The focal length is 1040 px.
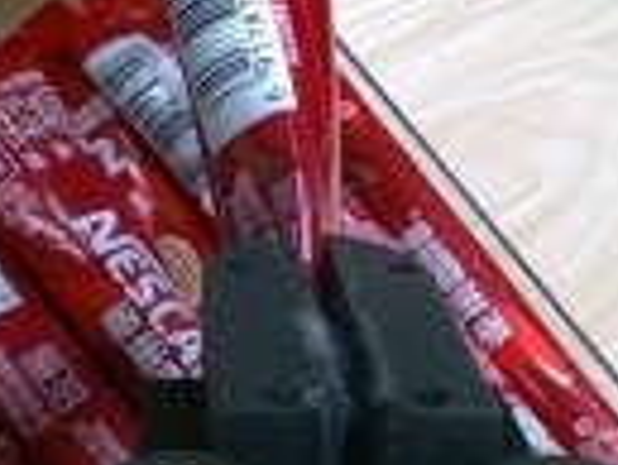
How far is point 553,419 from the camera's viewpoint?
165 millimetres

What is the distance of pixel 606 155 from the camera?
30.6cm

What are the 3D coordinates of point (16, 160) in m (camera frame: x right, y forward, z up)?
(-0.046, 0.159, 0.011)

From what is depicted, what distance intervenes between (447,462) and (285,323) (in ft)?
0.064

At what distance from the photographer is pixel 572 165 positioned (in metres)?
0.298

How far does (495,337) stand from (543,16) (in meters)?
0.192

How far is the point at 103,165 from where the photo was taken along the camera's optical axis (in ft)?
0.556

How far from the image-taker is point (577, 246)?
11.04 inches

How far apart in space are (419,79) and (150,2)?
5.14 inches

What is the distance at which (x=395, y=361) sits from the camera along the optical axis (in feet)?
0.277

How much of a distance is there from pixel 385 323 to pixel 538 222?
0.197m

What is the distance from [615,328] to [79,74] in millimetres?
156

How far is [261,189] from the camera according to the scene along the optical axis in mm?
114

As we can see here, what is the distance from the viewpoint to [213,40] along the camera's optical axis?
0.117 meters

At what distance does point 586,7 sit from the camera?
0.345 metres

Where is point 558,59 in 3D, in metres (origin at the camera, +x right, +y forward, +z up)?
(0.075, 0.324, 0.052)

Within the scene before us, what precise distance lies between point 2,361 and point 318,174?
0.053 metres

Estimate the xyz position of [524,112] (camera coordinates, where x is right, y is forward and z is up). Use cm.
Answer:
(6.1, 30.5, 3.4)
